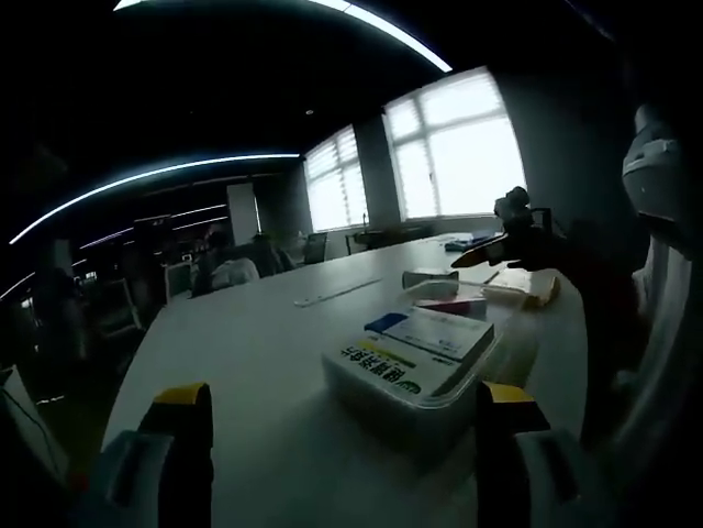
From the viewpoint of this photo, point <255, 356> is 1.1ft away.
The distance between the lens and point <352, 259> is 4.1ft.
The depth of point <380, 132> is 9.9ft.
The estimated depth of point <160, 182> from the camera is 11.3ft.
Comparing how far point <364, 237> and point <319, 201> are from the camera, the nearer is point <364, 237>.
